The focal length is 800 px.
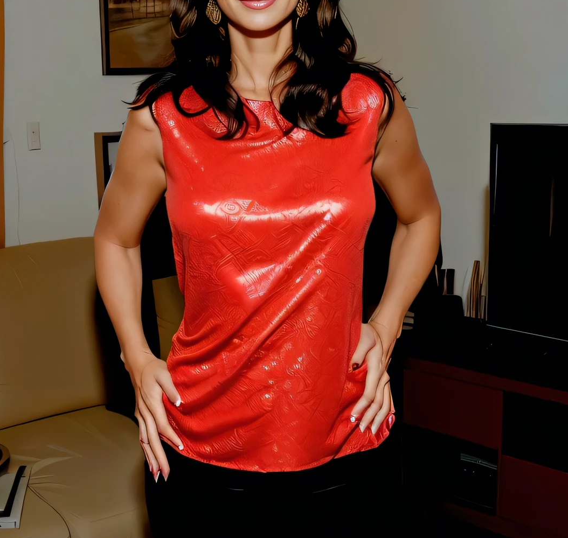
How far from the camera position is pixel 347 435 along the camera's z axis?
4.01 ft

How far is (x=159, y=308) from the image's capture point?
2.85 meters

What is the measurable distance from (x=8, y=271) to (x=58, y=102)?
28.3 inches

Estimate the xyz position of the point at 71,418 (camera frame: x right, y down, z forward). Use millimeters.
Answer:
(-707, 499, 2655)

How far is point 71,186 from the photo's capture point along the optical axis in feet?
9.98

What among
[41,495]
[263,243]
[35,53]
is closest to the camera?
[263,243]

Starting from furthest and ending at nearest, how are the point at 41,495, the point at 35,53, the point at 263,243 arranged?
1. the point at 35,53
2. the point at 41,495
3. the point at 263,243

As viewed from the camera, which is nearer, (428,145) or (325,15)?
(325,15)

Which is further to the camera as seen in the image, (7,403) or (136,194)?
(7,403)

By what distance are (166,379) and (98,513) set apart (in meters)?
1.06

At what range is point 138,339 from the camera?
1298 millimetres

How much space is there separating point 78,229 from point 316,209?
7.06ft

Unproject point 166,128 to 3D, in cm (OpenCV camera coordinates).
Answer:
(-17, -21, 118)

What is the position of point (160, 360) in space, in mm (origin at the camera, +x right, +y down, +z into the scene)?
(-199, 147, 1283)

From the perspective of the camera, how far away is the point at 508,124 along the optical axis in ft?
8.44

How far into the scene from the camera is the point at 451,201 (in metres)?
3.12

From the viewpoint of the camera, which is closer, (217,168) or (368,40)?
(217,168)

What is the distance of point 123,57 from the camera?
3111 mm

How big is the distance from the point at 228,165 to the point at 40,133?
79.6 inches

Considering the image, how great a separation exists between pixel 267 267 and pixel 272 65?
33cm

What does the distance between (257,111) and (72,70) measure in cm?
205

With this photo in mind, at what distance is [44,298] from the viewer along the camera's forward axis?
2.66 metres

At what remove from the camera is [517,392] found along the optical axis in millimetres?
2427
